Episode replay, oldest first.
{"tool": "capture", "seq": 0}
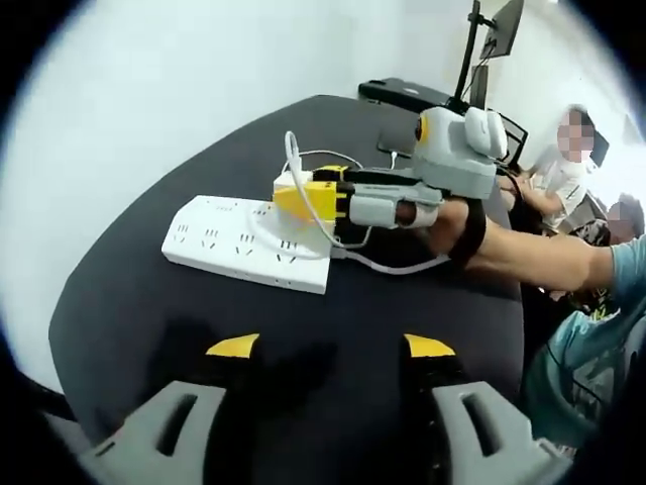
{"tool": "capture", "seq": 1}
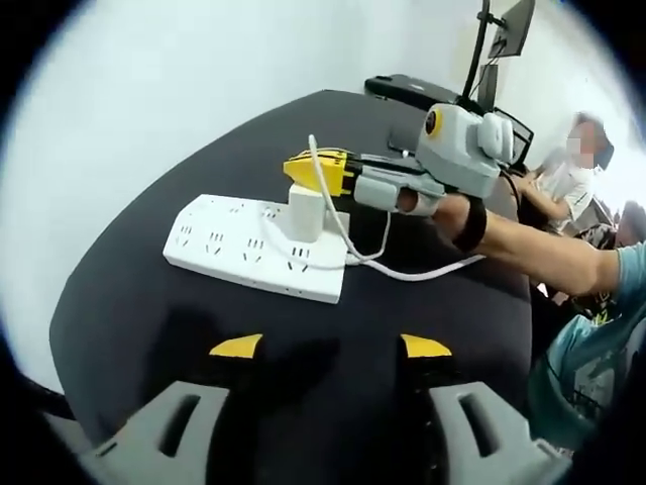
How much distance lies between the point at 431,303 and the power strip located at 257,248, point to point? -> 187 mm
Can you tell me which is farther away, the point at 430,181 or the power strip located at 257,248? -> the power strip located at 257,248
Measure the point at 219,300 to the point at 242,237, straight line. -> 69 mm
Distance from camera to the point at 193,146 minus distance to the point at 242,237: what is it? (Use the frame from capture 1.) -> 164 mm
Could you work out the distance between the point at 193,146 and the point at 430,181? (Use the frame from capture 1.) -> 461 mm
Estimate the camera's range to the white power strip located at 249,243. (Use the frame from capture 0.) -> 208 mm
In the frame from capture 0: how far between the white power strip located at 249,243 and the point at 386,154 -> 347 mm
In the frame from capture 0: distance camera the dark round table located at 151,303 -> 181 mm
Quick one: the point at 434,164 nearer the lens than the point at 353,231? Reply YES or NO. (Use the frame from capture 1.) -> YES
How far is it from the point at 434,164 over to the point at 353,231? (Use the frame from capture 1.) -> 130 mm
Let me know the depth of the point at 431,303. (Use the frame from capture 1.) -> 203 mm
